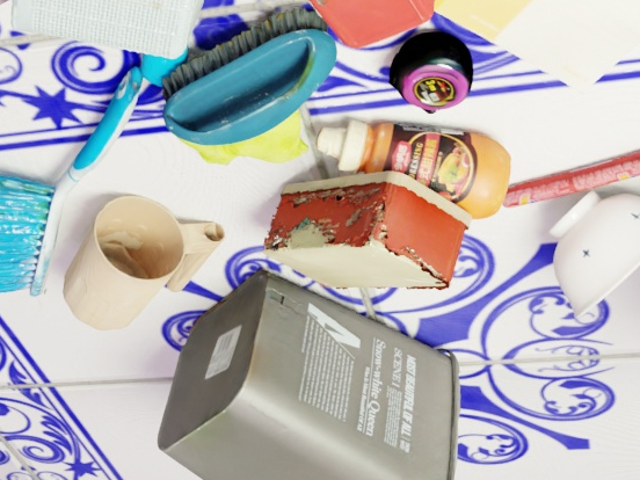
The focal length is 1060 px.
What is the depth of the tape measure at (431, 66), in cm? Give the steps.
Edge pixels: (389, 71), (473, 71)
Real size across the view ≈ 6.1 cm
Size in pixels = 473 - 389 = 84 px
Depth = focal length × real size / size in pixels = 1060 × 6.1 / 84 = 77.0 cm
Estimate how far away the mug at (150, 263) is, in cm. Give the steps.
Edge pixels: (165, 206), (99, 330)
Real size across the view ≈ 12.6 cm
Size in pixels = √((165 - 99)² + (330 - 206)²) = 140 px
Depth = focal length × real size / size in pixels = 1060 × 12.6 / 140 = 95.4 cm
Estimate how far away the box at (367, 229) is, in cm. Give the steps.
Edge pixels: (270, 224), (468, 227)
Real size across the view ≈ 15.7 cm
Size in pixels = √((468 - 270)² + (227 - 224)²) = 198 px
Depth = focal length × real size / size in pixels = 1060 × 15.7 / 198 = 84.1 cm
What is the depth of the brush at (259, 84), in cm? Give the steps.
Edge pixels: (167, 126), (333, 38)
Real size across the view ≈ 13.6 cm
Size in pixels = √((333 - 167)² + (126 - 38)²) = 188 px
Depth = focal length × real size / size in pixels = 1060 × 13.6 / 188 = 76.7 cm
